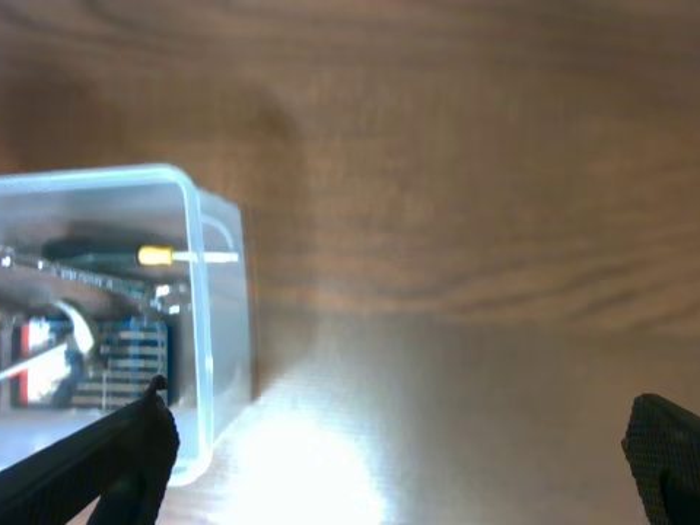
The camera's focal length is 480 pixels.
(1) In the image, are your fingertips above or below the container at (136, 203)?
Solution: In the image, the fingertips are below the container at (136, 203).
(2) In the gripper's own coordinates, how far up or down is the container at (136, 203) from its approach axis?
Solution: Move the gripper 44mm down.
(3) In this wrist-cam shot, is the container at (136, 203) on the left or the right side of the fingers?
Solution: From what I can see, left.
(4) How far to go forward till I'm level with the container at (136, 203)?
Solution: Roughly 288mm ahead of the tips.
